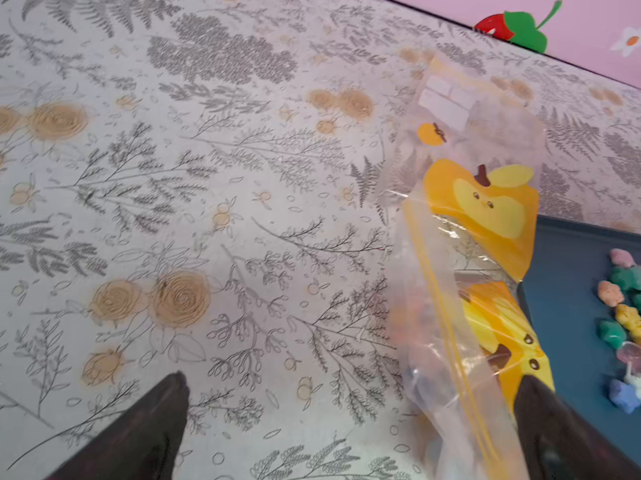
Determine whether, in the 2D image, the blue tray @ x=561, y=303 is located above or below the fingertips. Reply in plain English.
The blue tray @ x=561, y=303 appears above the fingertips in the 2D image.
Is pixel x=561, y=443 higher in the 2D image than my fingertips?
No.
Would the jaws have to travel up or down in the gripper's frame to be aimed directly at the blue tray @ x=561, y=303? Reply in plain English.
In the gripper's frame, pointing straight at the blue tray @ x=561, y=303 requires the gripper to move down.
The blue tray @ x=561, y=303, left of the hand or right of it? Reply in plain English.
To bring the tool in line with the blue tray @ x=561, y=303, nudge it right.
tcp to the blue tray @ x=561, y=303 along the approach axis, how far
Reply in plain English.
The axial distance from the jaws to the blue tray @ x=561, y=303 is 177 millimetres.
